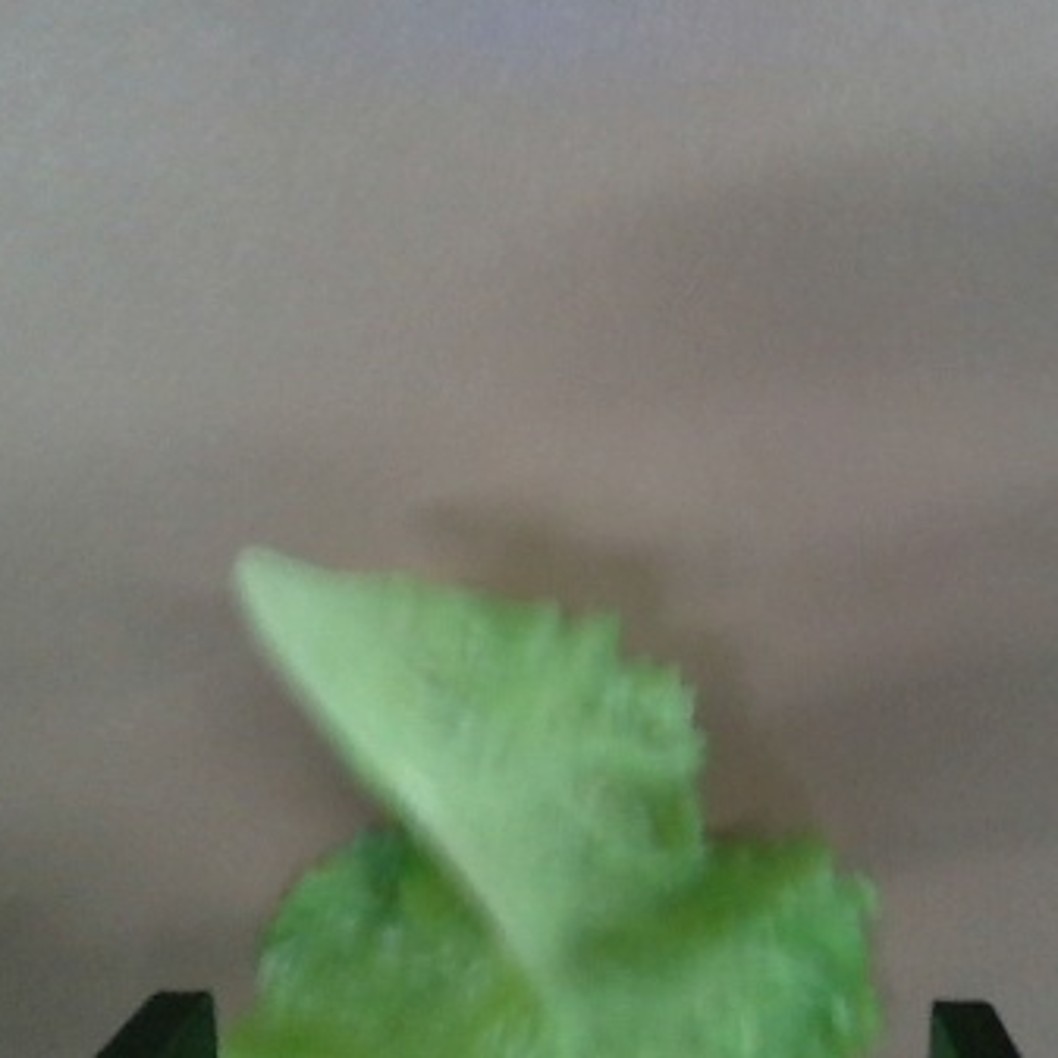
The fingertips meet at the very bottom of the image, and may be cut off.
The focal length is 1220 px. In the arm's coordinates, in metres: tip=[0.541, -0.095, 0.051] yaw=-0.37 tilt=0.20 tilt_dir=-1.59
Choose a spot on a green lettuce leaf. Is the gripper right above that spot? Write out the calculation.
Green lettuce leaf: pixel (541, 1043)
Where the gripper would land: (581, 932)
Gap right in the image ≈ -0.007 m
Gap up in the image ≈ -0.022 m
Image right, in the arm's axes = (cos(yaw), sin(yaw)) = (cos(-0.37), sin(-0.37)) = (0.932, -0.362)
Image up, in the arm's axes = (-sin(yaw), cos(yaw)) = (0.362, 0.932)
Move = gap right · image right + gap up · image up = -0.007 · (0.932, -0.362) + (-0.022) · (0.362, 0.932) = (-0.014, -0.018) m
Goal = tip + move = (0.541, -0.095) + (-0.014, -0.018) = (0.527, -0.113) m
Length of the move = √((-0.014)² + (-0.018)²) = 0.023 m
Lined up (within 0.02 m)? 0.023 ≥ 0.02, so no
